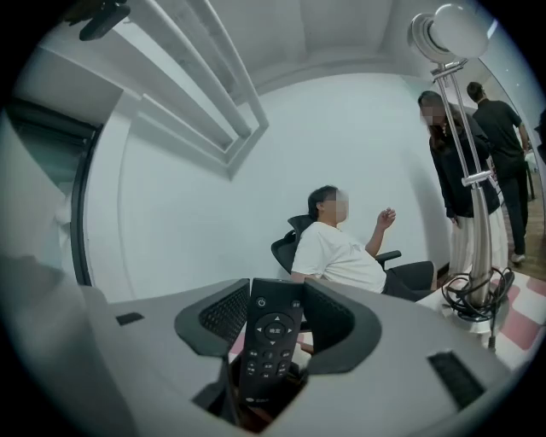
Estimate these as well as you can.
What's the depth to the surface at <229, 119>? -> Close to 92.7cm.
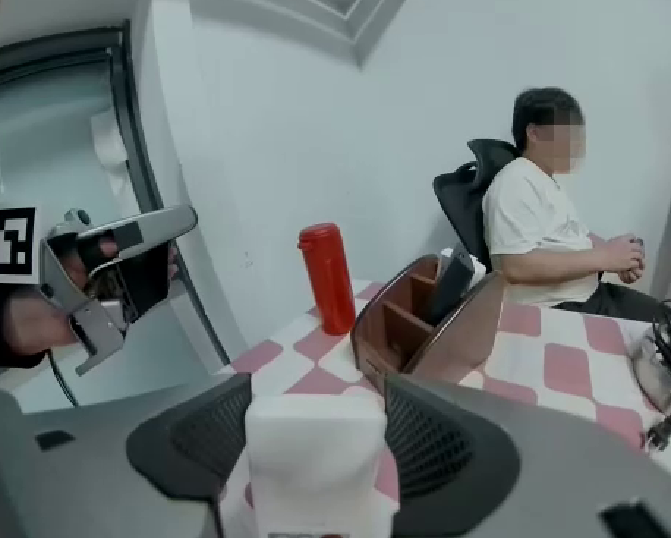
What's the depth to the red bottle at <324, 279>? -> Close to 33.0cm.
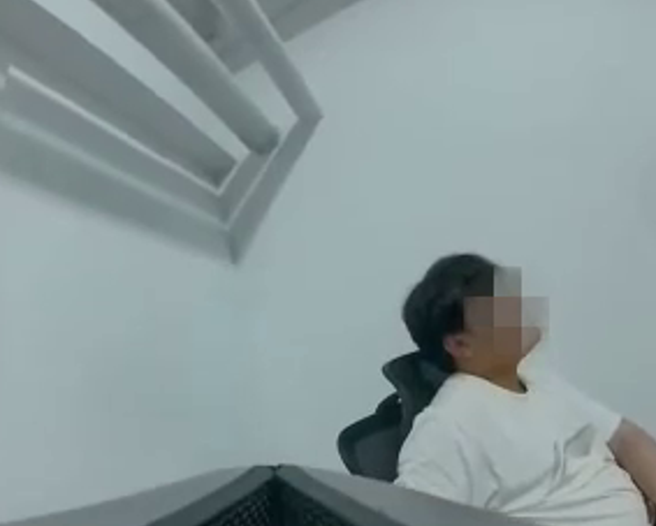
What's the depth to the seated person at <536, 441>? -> Close to 53.2cm.
